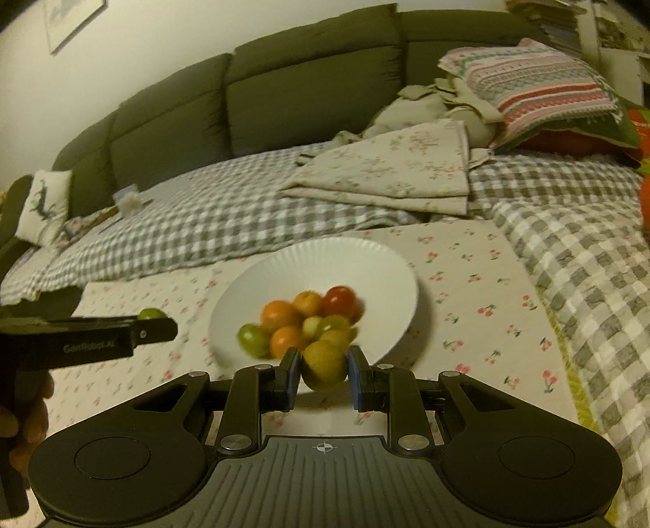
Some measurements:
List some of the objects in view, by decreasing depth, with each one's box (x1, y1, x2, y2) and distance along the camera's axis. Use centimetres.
green sofa: [0, 4, 548, 318]; 76.0 cm
checkered blanket: [2, 145, 427, 304]; 50.1 cm
folded floral cloth: [280, 119, 490, 215]; 45.8 cm
orange tomato: [292, 290, 323, 318]; 30.3 cm
white plate: [209, 237, 418, 376]; 29.8 cm
red tomato: [321, 286, 358, 320]; 28.7 cm
orange tomato: [260, 300, 302, 334]; 28.1 cm
orange tomato: [270, 326, 306, 359]; 25.1 cm

